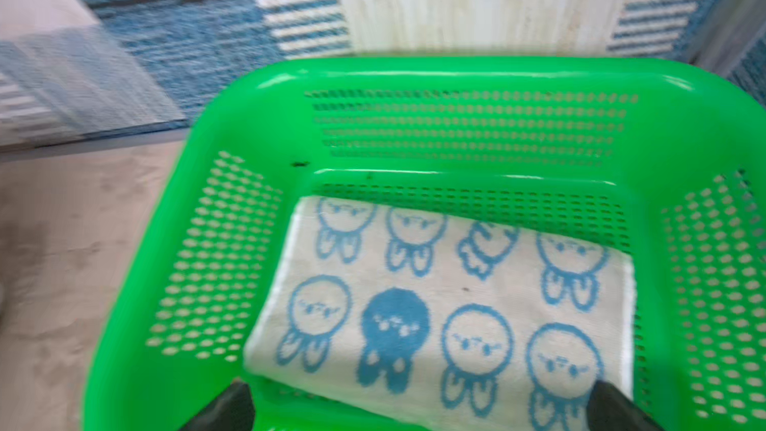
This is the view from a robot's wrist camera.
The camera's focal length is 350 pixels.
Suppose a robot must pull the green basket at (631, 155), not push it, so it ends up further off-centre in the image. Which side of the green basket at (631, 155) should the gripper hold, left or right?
right
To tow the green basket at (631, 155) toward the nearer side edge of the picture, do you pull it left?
no
